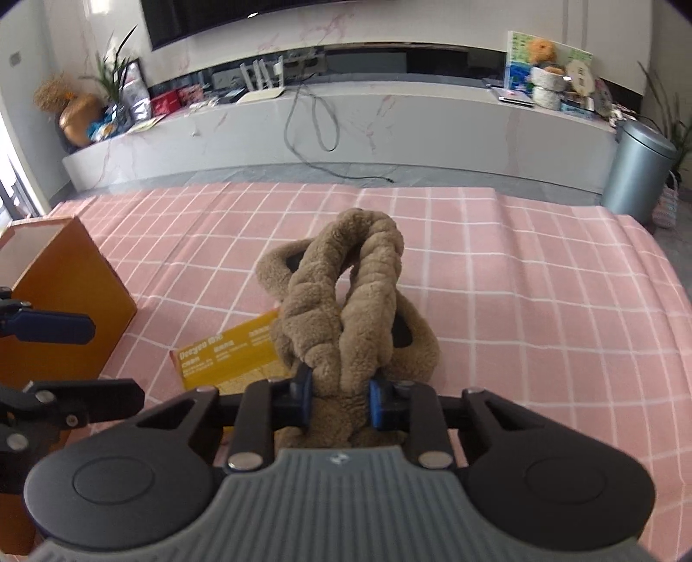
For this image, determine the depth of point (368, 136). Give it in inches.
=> 46.3 inches
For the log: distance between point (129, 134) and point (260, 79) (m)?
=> 0.800 meters
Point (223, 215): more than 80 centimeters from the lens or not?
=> nope
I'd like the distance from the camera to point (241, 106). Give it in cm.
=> 116.7 centimeters
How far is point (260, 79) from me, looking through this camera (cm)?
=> 121.9 centimeters
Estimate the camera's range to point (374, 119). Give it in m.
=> 1.119 meters
